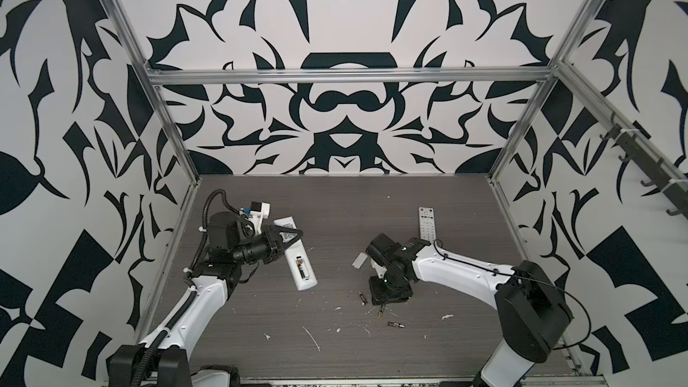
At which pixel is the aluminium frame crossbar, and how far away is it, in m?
(154, 76), 0.939 m
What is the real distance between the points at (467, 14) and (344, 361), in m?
0.967
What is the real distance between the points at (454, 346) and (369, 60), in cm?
83.1
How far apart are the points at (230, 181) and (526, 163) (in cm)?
109.0
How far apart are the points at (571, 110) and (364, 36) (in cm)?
61.6
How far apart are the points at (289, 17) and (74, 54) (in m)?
0.508
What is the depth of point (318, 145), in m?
1.176
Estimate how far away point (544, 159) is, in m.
0.996
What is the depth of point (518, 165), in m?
1.142
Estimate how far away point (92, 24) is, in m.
0.762
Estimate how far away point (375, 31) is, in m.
0.870
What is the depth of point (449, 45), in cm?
90.1
